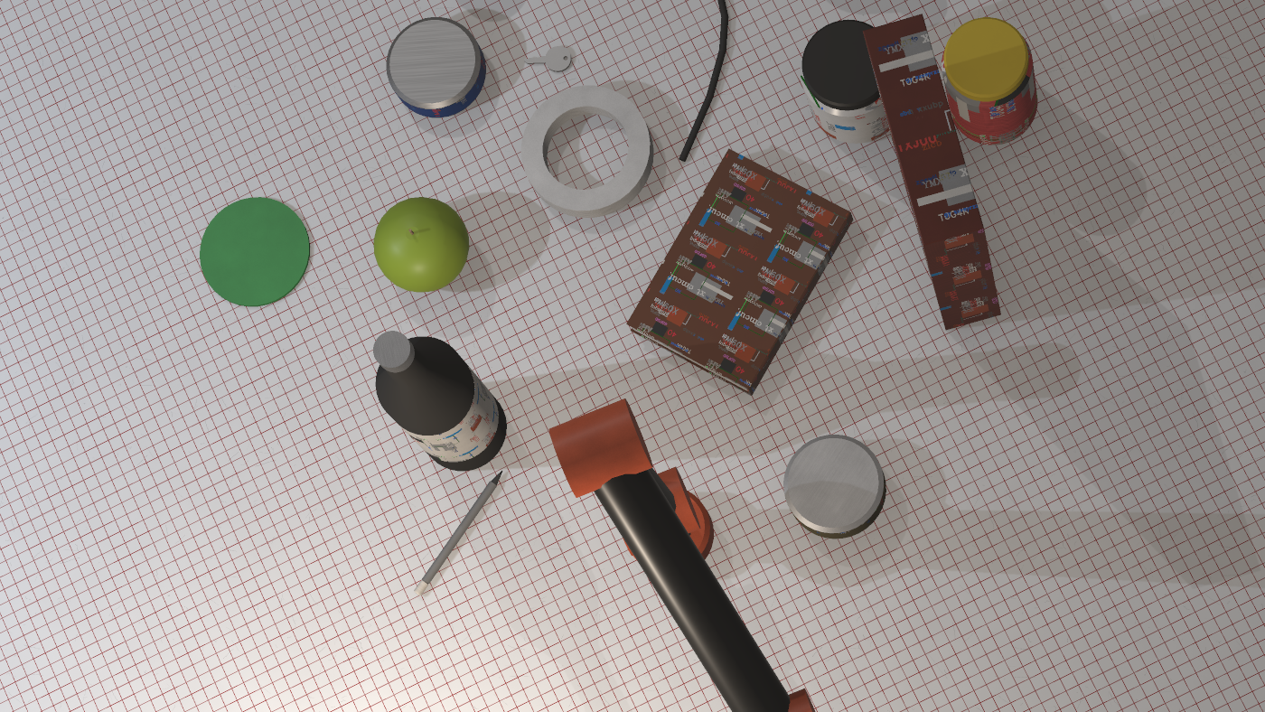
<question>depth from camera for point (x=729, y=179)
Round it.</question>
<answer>Looks like 3.2m.</answer>
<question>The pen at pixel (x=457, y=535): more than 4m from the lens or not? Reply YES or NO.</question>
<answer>NO</answer>
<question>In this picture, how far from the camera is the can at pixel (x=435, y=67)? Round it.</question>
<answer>It's about 3.2m away.</answer>
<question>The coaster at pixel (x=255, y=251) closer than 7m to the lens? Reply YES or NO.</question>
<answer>YES</answer>
